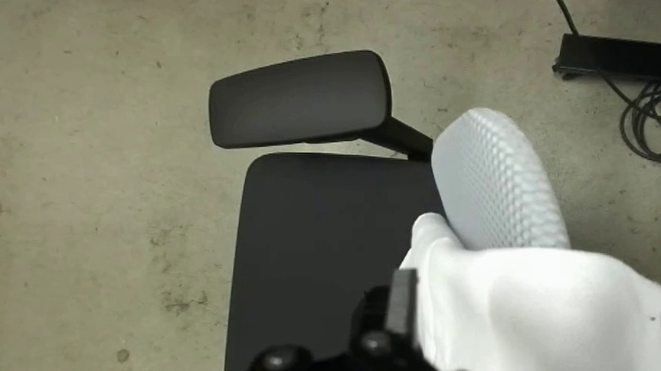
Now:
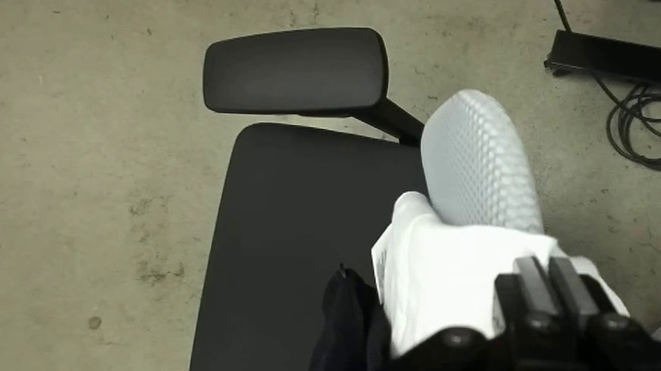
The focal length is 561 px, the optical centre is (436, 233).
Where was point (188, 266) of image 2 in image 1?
[211, 293]
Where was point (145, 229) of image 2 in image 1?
[167, 259]
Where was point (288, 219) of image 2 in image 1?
[307, 244]
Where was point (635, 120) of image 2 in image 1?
[649, 119]
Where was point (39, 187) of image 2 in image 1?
[61, 224]
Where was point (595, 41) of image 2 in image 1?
[602, 42]
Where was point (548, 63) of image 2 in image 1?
[556, 68]
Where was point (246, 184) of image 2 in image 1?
[263, 212]
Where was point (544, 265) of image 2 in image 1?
moved
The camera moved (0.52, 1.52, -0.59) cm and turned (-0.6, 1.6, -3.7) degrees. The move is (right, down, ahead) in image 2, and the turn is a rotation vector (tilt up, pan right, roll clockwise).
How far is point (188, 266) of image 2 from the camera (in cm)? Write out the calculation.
Same point in image 1: (211, 293)
Lens distortion: small
With the camera's turn undone = (211, 293) rotated by (0.6, -1.6, 3.7) degrees = (190, 272)
Parallax in y = 272 - 266 = 6 px, too small to triangulate
Depth ≈ 134.4 cm
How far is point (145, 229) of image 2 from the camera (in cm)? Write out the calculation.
Same point in image 1: (167, 259)
Lens distortion: small
With the camera's turn undone = (167, 259) rotated by (0.6, -1.6, 3.7) degrees = (147, 235)
Parallax in y = 235 - 229 = 6 px, too small to triangulate
Depth ≈ 137.3 cm
